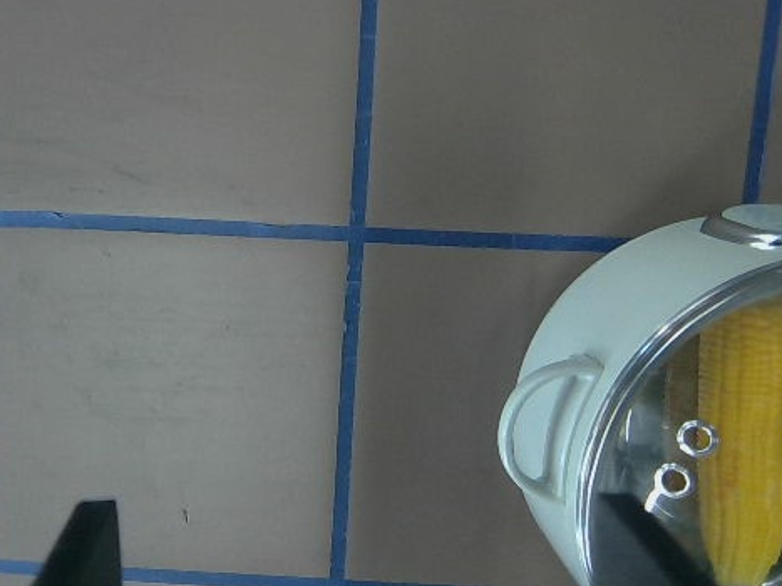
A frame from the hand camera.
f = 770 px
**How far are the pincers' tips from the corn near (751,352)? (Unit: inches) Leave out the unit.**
12.6

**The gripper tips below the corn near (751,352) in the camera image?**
yes

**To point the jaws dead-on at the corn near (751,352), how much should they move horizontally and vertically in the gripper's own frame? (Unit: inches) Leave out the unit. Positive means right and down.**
8.7, 1.0

